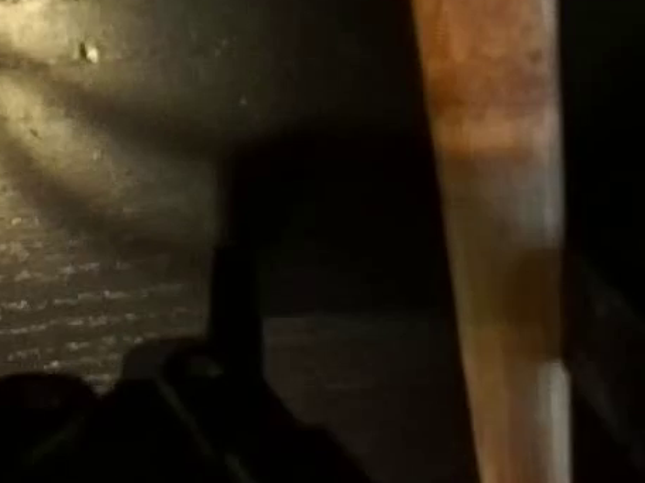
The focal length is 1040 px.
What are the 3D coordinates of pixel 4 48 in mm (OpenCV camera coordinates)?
(-53, -32, 168)

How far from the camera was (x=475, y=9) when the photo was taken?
0.149m

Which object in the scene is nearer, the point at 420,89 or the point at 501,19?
the point at 501,19

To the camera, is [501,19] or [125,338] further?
[125,338]

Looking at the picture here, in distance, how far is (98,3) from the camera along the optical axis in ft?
0.541

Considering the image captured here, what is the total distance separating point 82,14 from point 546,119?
0.075 m

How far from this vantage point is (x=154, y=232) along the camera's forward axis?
0.179 m

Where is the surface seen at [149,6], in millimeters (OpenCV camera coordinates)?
(-28, -38, 165)

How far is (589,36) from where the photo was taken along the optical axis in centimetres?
16.7

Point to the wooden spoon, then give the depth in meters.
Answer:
(487, 16), 0.149 meters

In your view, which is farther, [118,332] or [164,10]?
[118,332]

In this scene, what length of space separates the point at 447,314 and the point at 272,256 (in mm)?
32

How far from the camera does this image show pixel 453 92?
154 millimetres

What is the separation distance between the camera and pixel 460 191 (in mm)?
161

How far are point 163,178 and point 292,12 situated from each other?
0.036 metres

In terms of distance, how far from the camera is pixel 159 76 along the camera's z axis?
0.555 feet

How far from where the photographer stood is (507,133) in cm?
15.4

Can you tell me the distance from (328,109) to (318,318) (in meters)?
0.038
